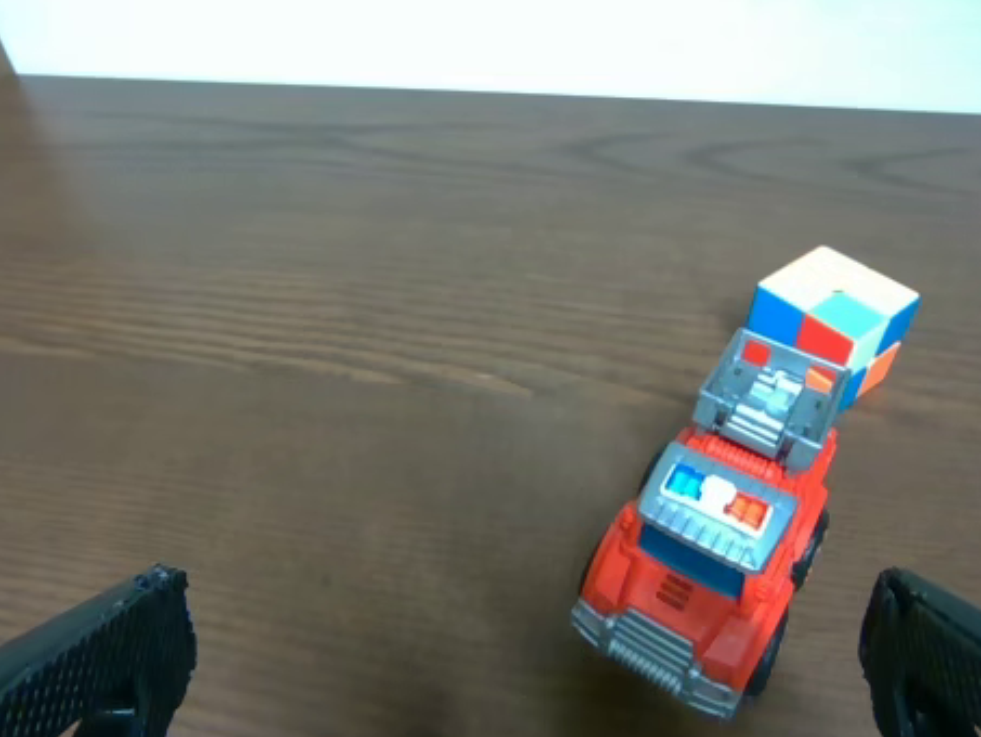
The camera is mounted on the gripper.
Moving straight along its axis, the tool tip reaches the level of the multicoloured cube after 20.3 cm.
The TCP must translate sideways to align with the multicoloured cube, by 13.2 cm to the right.
